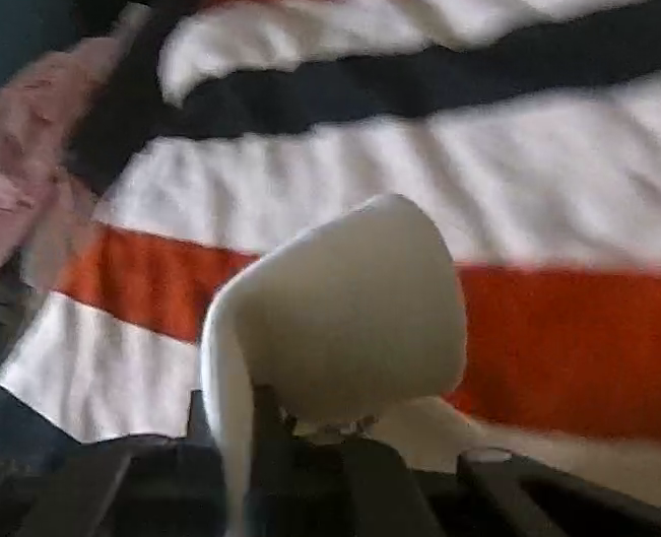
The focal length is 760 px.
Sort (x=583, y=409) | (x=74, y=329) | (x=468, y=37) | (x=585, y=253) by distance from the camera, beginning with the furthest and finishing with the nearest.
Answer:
(x=74, y=329), (x=468, y=37), (x=585, y=253), (x=583, y=409)

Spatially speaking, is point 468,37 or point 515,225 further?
point 468,37

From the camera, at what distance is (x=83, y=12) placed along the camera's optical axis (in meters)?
1.896

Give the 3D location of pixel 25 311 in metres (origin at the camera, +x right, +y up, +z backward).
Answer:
(-0.539, -0.080, -1.272)

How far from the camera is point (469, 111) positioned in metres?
0.495

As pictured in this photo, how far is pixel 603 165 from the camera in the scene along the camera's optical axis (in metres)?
0.388

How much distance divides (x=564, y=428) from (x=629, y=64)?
0.217 m

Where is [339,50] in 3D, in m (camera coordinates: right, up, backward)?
(0.011, 0.194, -0.658)

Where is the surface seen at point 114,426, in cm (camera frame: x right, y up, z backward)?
(-16.9, -12.8, -57.6)

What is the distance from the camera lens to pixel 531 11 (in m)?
0.506

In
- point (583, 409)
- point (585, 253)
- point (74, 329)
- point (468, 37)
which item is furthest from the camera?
point (74, 329)

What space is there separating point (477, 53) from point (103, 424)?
1.343 feet

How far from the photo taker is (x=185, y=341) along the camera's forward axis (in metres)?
0.578

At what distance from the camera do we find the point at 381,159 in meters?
0.531

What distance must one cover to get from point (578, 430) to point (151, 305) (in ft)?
1.346

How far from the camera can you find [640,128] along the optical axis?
0.379 meters

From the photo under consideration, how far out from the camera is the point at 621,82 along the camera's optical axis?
1.325 ft

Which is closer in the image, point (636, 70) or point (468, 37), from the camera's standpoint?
point (636, 70)

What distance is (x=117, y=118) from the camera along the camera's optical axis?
1222mm

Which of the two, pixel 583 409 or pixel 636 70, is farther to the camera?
pixel 636 70

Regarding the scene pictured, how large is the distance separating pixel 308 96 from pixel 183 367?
0.256 meters

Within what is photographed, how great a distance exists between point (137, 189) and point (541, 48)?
1.464 ft

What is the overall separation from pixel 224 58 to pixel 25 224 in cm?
68.4
